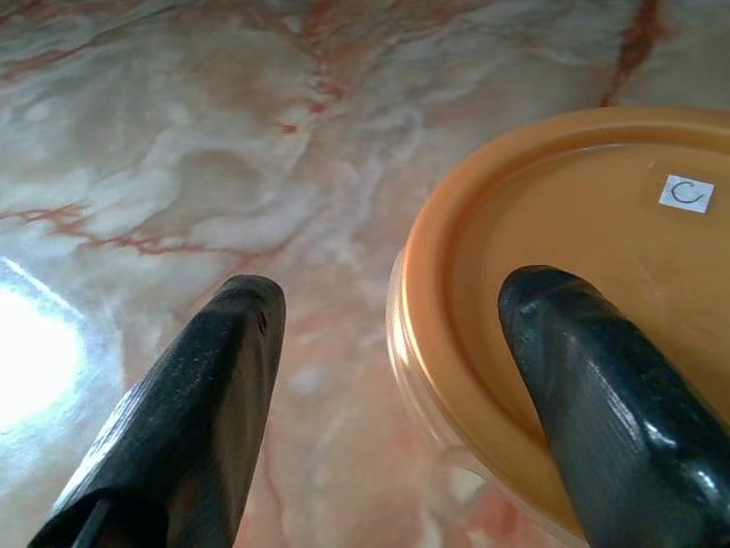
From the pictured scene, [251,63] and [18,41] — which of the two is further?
[18,41]

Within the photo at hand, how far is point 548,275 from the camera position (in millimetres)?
95

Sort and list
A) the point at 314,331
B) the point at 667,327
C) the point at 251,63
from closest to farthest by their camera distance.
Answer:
the point at 667,327, the point at 314,331, the point at 251,63

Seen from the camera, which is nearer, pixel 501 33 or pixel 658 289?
pixel 658 289

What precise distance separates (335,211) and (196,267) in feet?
0.232

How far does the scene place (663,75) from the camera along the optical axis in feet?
0.817

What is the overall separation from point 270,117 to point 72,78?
19.5 centimetres

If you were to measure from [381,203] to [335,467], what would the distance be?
0.400ft

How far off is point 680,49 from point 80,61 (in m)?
0.429

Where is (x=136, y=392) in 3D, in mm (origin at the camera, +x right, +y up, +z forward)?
(-33, -17, 64)

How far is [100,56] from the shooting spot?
1.208 ft

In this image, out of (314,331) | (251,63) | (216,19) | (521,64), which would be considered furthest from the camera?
(216,19)

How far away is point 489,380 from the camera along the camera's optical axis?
0.111 metres

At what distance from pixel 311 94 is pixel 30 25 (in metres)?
0.345

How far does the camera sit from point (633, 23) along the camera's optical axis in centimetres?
28.5

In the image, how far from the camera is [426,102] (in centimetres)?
26.6

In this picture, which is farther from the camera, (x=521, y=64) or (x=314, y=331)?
(x=521, y=64)

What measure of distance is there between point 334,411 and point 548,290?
97mm

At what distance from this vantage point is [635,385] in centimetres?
6.2

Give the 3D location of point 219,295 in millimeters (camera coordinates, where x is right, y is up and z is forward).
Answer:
(-30, -4, 91)

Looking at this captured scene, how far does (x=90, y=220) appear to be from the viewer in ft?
0.814

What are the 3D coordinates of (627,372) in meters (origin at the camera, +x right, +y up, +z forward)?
(0.035, -0.014, 0.063)

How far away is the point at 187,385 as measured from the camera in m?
0.063
